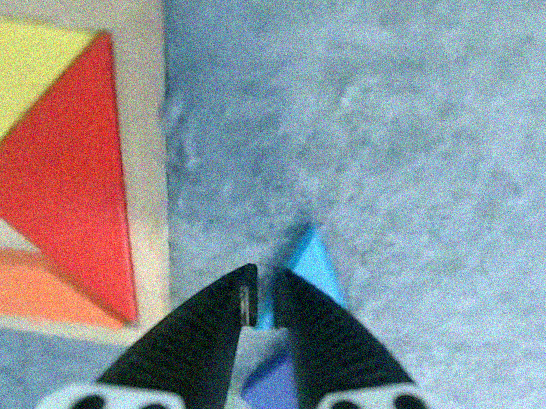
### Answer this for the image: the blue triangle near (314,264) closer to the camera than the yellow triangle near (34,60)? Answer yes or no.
No.

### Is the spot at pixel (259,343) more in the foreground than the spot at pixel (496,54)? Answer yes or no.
No.

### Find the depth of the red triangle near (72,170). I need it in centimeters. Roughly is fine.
Approximately 11 centimetres.

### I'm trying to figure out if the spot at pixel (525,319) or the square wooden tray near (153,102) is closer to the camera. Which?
The square wooden tray near (153,102).

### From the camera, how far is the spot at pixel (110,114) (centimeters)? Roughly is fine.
Approximately 10 centimetres.

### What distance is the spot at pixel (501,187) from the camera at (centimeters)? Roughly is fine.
Approximately 11 centimetres.

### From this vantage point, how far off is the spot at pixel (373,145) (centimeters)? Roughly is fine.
Approximately 11 centimetres.

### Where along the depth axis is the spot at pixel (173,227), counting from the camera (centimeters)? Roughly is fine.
Approximately 13 centimetres.

